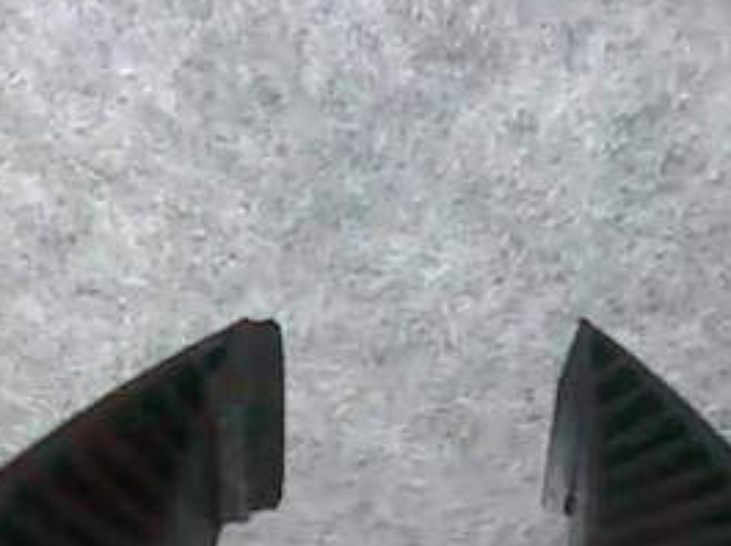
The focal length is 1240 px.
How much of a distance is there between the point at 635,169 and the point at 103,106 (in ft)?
0.269

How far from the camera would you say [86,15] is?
180mm

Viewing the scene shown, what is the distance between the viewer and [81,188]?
0.198 meters

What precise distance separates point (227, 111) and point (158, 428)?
0.081 meters

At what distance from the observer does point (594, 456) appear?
111 millimetres

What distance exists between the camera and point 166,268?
20.4cm

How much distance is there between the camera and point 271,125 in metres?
0.187

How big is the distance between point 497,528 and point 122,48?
11.6 centimetres

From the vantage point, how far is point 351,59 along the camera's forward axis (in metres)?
0.180

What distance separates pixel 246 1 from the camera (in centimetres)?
17.6

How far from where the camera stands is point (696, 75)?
0.178m

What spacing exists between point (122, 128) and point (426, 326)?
0.195ft

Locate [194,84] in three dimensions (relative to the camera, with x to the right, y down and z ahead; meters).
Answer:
(-0.026, -0.028, 0.185)

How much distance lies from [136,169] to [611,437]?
4.12 inches

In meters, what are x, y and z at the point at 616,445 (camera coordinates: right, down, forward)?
(0.022, 0.015, 0.112)

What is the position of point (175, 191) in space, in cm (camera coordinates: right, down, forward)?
(-3.0, -1.3, 19.6)

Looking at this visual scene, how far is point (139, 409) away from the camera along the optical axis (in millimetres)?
117

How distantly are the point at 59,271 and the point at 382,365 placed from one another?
5.6 cm
